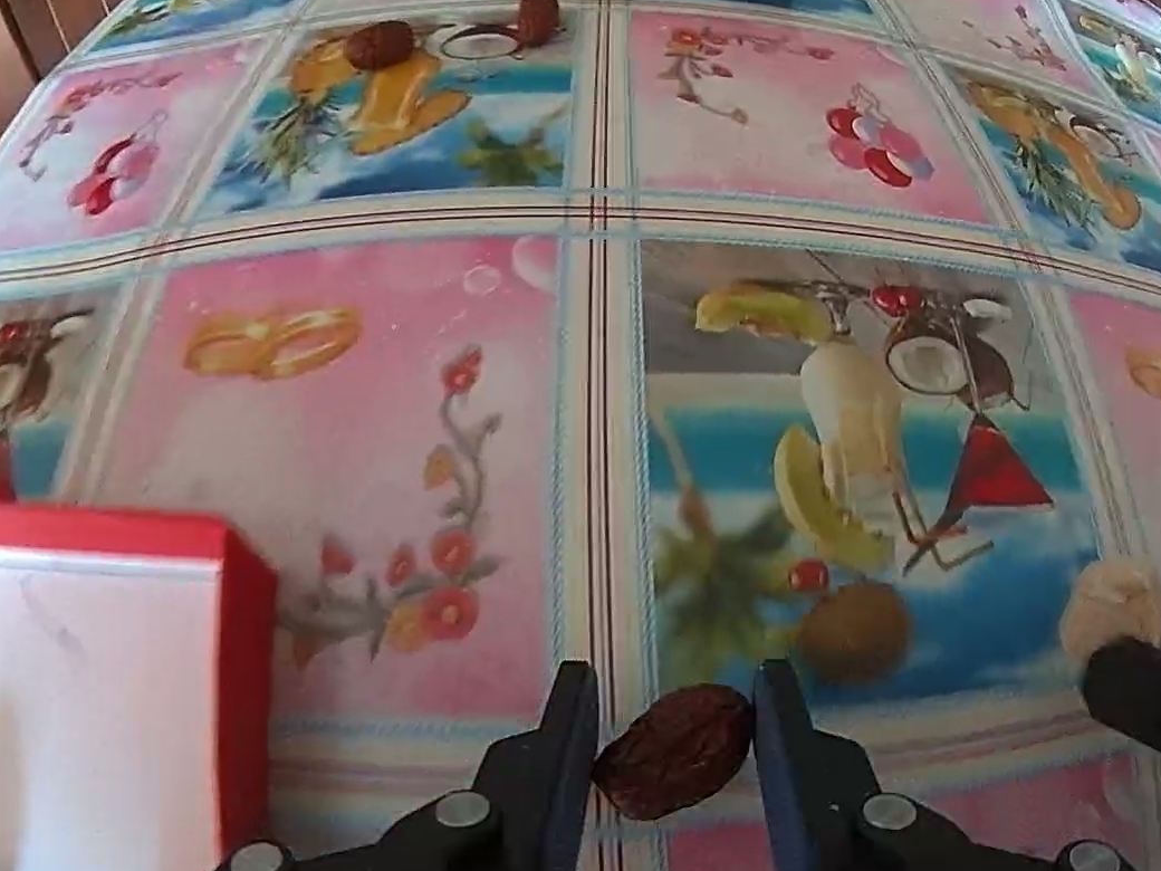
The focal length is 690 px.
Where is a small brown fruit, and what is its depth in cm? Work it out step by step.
Location: (687, 744)
Edge pixels: (617, 809), (743, 696)
Apparent span = sqrt((743 - 617)^2 + (809 - 696)^2) = 169 px
Real span ≈ 2.9 cm
Distance from the camera = focal length * real span / apparent span = 690 * 2.9 / 169 = 11.8 cm
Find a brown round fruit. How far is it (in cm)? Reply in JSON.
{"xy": [854, 639], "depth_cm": 14.4}
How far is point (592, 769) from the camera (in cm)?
10.7
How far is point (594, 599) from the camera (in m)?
0.141
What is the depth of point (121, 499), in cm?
13.3
